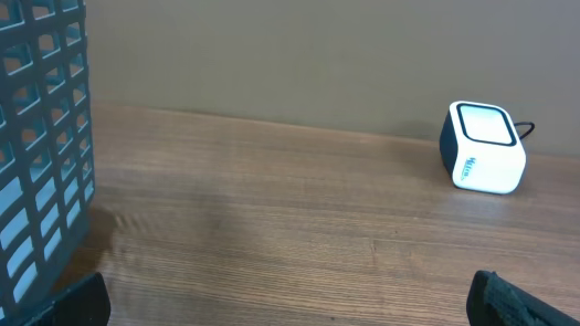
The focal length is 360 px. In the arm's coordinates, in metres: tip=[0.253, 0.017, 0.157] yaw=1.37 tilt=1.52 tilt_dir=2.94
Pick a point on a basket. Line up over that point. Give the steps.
Basket: pixel (16, 183)
Spot straight below the gripper: below the picture
Error right in the picture ≈ -0.165 m
Error up in the picture ≈ 0.119 m
Picture right, in the arm's axes = (cos(yaw), sin(yaw)) = (cos(1.37), sin(1.37)) = (0.199, 0.980)
Picture up, in the arm's axes = (-sin(yaw), cos(yaw)) = (-0.980, 0.199)
Move = error right * picture right + error up * picture up = -0.165 * (0.199, 0.980) + 0.119 * (-0.980, 0.199) = (-0.149, -0.138) m
Target = tip + move = (0.253, 0.017) + (-0.149, -0.138) = (0.104, -0.121) m
Distance to move = sqrt((-0.149)^2 + (-0.138)^2) = 0.203 m
Lined up before moving (within 0.02 m)? 0.203 >= 0.02, so no
